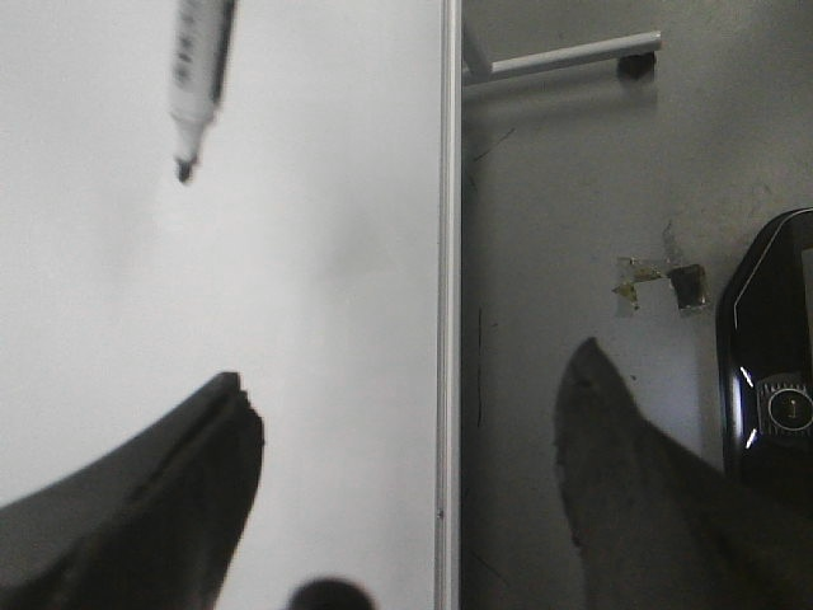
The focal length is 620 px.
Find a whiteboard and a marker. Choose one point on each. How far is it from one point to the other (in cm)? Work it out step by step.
Whiteboard: pixel (297, 270), depth ~ 35.1 cm
Marker: pixel (207, 54), depth ~ 26.7 cm
Gap across the image ~ 9.4 cm
Depth gap = 35.1 - 26.7 = 8.4 cm
Total distance = sqrt(gap across the image**2 + depth gap**2) = sqrt(9.4**2 + 8.4**2) = 12.6 cm
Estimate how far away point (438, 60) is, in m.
0.433
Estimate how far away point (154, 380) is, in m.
0.303
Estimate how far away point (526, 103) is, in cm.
122.9
